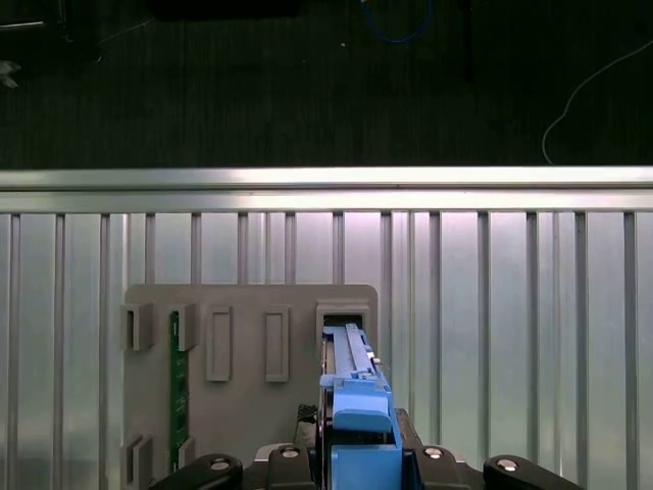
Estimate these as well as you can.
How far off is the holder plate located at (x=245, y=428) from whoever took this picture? Close to 0.323 m.
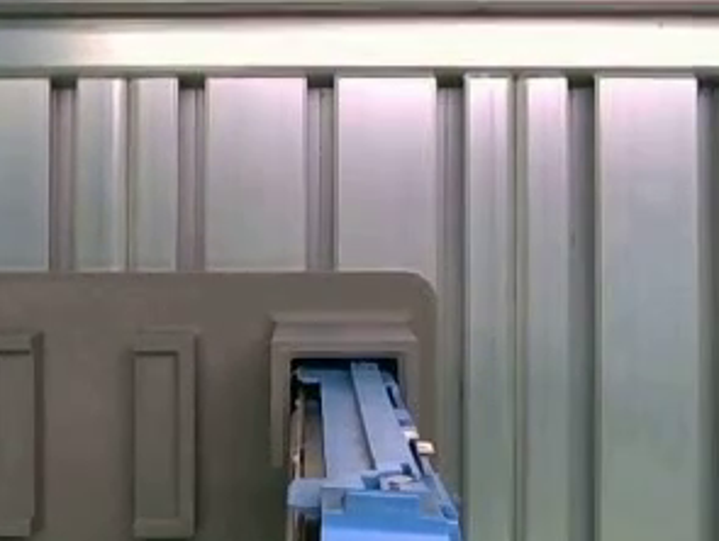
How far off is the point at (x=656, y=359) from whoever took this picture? Close to 0.304 m.
